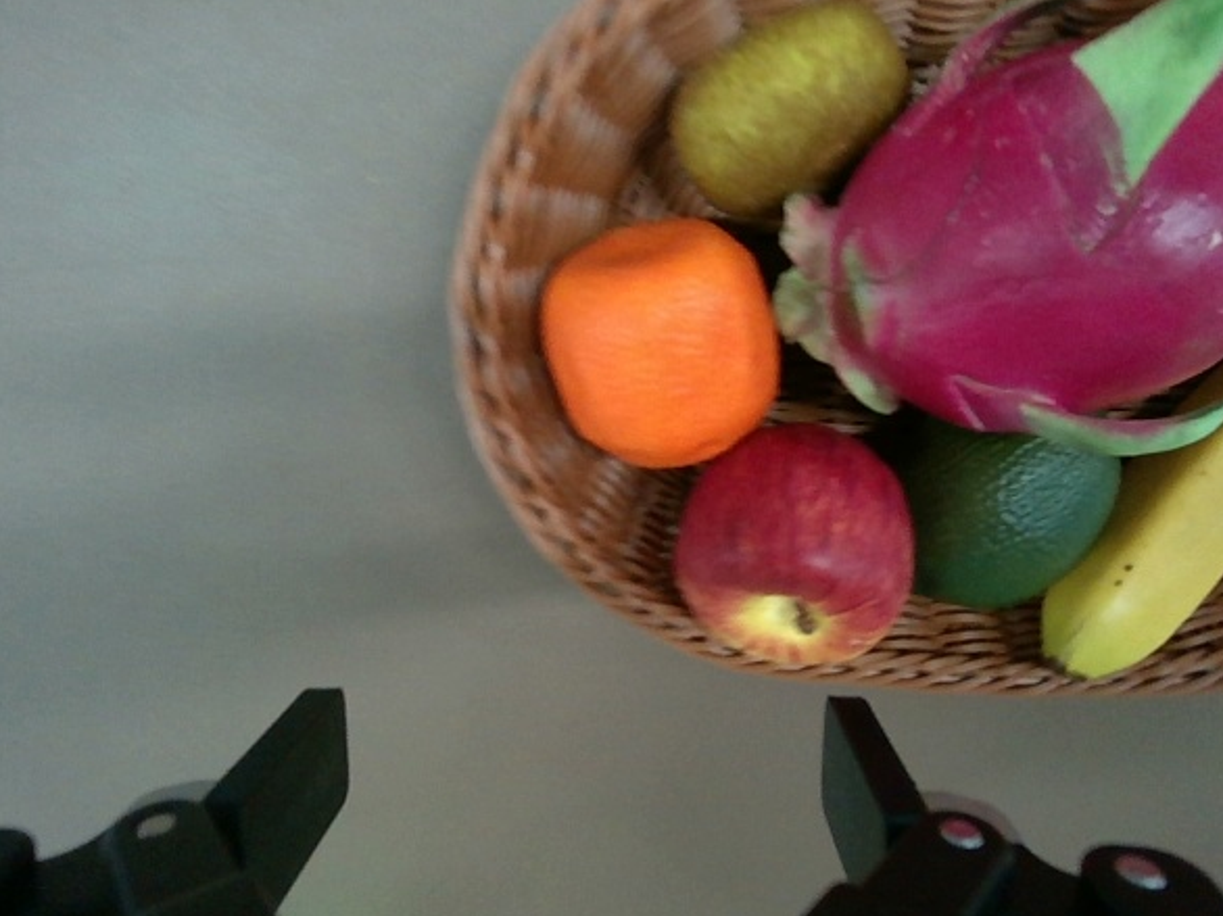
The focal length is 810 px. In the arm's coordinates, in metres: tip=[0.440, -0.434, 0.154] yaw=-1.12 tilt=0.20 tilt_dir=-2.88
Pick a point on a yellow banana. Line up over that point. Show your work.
Yellow banana: pixel (1194, 505)
Going straight down, the gripper lands at: (618, 523)
Gap right in the picture ≈ 0.182 m
Gap up in the picture ≈ 0.011 m
Picture right, in the arm's axes = (cos(yaw), sin(yaw)) = (cos(-1.12), sin(-1.12)) = (0.436, -0.900)
Picture up, in the arm's axes = (-sin(yaw), cos(yaw)) = (0.900, 0.436)
Move = gap right · picture right + gap up · picture up = 0.182 · (0.436, -0.900) + 0.011 · (0.900, 0.436) = (0.089, -0.159) m
New position = tip + move = (0.440, -0.434) + (0.089, -0.159) = (0.529, -0.593) m
Distance to move = √(0.089² + (-0.159)²) = 0.182 m
Lined up already (within 0.02 m)? 0.182 ≥ 0.02, so no
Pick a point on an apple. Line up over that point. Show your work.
Apple: pixel (794, 543)
Going straight down, the gripper lands at: (618, 523)
Gap right in the picture ≈ 0.052 m
Gap up in the picture ≈ 0.015 m, after correcting for the viewing angle (in raw pixels, the point is below the landing spot)
Picture right, in the arm's axes = (cos(yaw), sin(yaw)) = (cos(-1.12), sin(-1.12)) = (0.436, -0.900)
Picture up, in the arm's axes = (-sin(yaw), cos(yaw)) = (0.900, 0.436)
Move = gap right · picture right + gap up · picture up = 0.052 · (0.436, -0.900) + 0.015 · (0.900, 0.436) = (0.036, -0.040) m
New position = tip + move = (0.440, -0.434) + (0.036, -0.040) = (0.476, -0.474) m
Distance to move = √(0.036² + (-0.040)²) = 0.054 m
Lined up already (within 0.02 m)? 0.054 ≥ 0.02, so no
